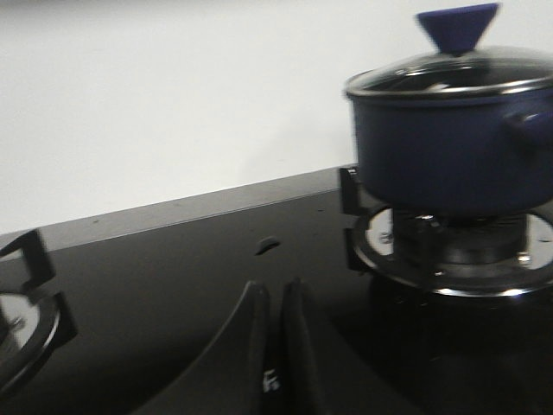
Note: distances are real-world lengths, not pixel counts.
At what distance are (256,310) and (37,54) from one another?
516 millimetres

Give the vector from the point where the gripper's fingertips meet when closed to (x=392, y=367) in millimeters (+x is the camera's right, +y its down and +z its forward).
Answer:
(68, 71, 135)

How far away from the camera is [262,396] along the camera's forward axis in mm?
73

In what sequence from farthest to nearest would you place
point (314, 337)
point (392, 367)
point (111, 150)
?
point (111, 150) > point (392, 367) > point (314, 337)

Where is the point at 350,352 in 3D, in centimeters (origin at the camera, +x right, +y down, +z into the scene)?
(1.4, 3.1, 8.2)

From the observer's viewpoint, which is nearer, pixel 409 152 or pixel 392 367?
pixel 392 367

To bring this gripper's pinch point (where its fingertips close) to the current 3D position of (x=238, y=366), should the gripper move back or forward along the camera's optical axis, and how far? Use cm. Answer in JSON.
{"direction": "back", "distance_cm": 4.3}

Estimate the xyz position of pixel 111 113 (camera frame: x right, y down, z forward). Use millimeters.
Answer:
(-205, -95, 531)

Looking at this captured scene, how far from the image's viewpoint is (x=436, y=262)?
1.037 ft

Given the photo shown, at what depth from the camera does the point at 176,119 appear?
0.55 meters

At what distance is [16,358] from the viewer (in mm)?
290

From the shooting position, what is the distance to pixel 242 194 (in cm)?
56.0

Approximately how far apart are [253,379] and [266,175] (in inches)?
21.10

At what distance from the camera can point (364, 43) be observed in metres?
0.57

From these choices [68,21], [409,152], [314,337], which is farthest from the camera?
[68,21]

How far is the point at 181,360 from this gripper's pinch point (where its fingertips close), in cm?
19.3

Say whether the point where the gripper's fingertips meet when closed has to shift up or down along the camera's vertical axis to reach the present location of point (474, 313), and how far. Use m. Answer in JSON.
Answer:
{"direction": "down", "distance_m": 0.048}

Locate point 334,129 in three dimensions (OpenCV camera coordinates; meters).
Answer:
(0.082, -0.087, 0.604)

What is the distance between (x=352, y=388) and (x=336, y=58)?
54.8 cm

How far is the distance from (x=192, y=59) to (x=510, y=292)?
425 mm

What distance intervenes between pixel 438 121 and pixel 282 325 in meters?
0.21

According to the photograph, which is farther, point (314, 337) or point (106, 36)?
point (106, 36)

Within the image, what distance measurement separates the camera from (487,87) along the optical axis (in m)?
0.25

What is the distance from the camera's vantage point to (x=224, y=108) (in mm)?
559

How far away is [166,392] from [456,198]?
0.26m

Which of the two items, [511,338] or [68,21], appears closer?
[511,338]

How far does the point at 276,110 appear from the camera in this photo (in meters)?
0.58
